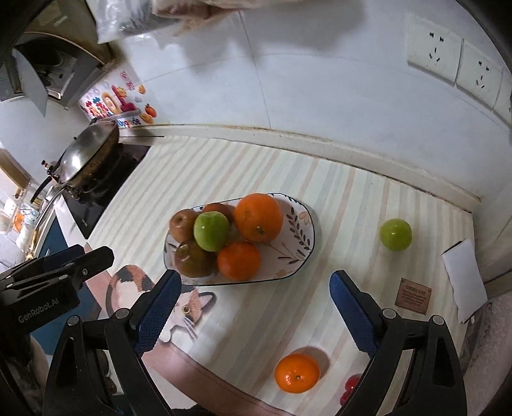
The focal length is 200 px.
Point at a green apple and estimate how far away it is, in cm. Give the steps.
Location: (210, 226)
Opposite edges: (211, 211), (211, 251)
Span in the image = 251 - 211 = 40 px
Physical span ≈ 6.0 cm
Distance = focal length * physical span / span in the image = 200 * 6.0 / 40 = 30.0 cm
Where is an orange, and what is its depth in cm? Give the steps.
Location: (258, 215)
Opposite edges: (258, 193), (258, 242)
Span in the image = 242 - 193 = 49 px
Physical span ≈ 7.3 cm
Distance = focal length * physical span / span in the image = 200 * 7.3 / 49 = 29.8 cm
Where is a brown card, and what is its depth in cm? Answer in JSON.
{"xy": [413, 296], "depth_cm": 23.2}
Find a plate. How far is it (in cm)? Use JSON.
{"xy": [287, 253], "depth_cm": 31.8}
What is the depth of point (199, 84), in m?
0.38
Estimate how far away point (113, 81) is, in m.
0.45
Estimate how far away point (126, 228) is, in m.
0.45
